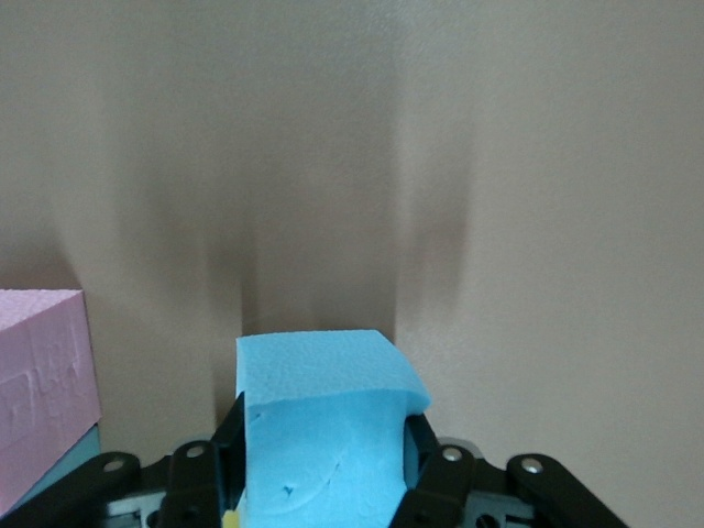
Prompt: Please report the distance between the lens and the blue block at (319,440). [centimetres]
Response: Roughly 12.4cm.

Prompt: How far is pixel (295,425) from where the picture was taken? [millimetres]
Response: Maybe 122mm.

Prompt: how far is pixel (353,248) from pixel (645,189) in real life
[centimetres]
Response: Estimated: 12.2cm.

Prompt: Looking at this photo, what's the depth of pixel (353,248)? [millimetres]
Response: 179mm from the camera.

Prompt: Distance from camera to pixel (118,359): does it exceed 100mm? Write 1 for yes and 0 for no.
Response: 1

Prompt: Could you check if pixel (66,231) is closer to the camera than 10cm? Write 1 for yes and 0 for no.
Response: 0

